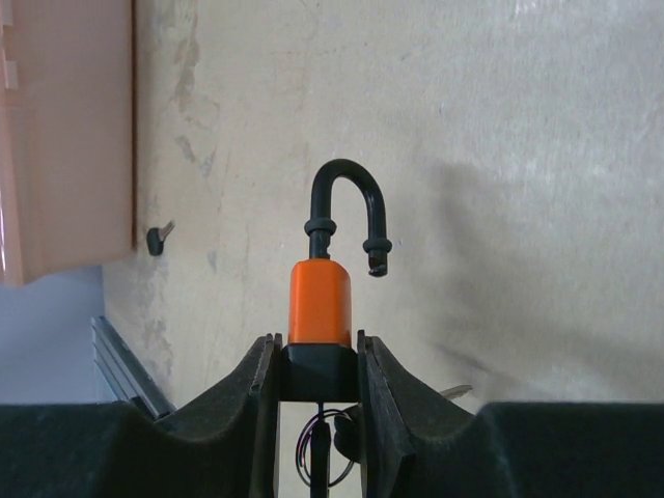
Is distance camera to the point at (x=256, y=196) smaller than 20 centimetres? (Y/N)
N.
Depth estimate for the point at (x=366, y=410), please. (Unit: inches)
Roughly 4.0 inches.
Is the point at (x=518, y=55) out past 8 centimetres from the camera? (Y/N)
Y.
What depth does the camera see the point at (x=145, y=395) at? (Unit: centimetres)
Roughly 51.1 centimetres.
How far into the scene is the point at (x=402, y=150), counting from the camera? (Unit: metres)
Roughly 0.193 metres.
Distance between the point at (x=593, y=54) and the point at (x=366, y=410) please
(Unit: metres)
Roughly 0.121 metres.
